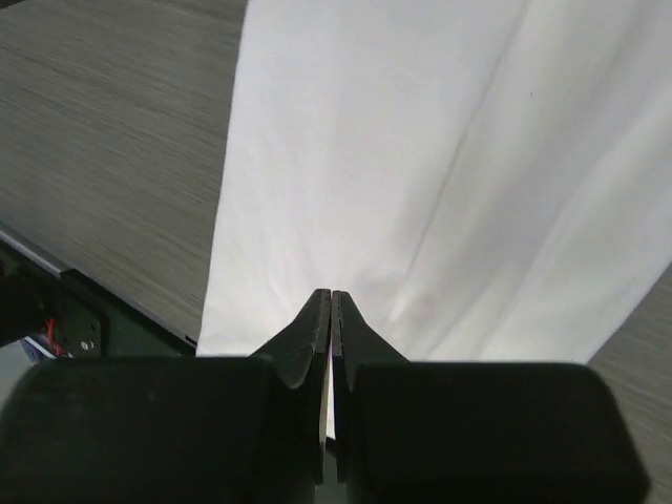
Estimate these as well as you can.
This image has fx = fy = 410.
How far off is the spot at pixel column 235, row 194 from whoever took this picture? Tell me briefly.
The depth is 267 mm.
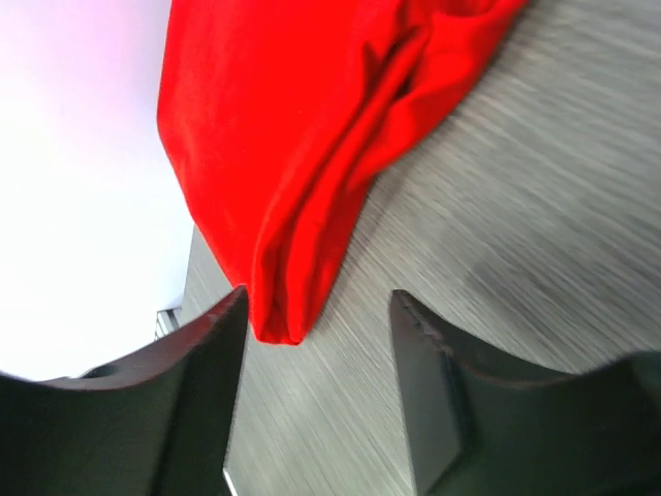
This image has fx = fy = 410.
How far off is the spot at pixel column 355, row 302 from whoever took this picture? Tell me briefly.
The depth is 213 mm.
